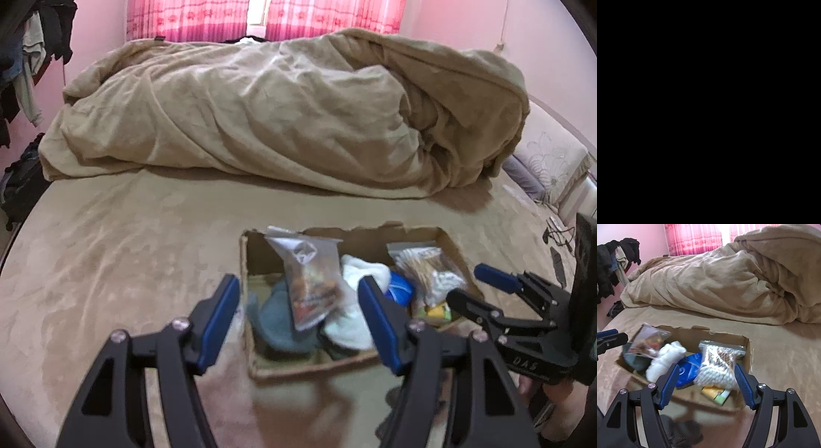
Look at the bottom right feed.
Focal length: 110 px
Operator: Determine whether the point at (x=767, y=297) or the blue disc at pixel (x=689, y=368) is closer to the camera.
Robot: The blue disc at pixel (x=689, y=368)
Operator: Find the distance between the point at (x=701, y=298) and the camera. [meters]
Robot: ~0.329 m
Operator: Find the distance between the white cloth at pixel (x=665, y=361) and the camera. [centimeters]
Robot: ~17.2 cm
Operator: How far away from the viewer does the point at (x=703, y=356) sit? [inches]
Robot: ~6.7 in
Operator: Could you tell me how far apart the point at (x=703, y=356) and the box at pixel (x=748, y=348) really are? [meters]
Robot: ~0.079 m
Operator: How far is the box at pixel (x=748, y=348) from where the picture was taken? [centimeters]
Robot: ~17.5 cm
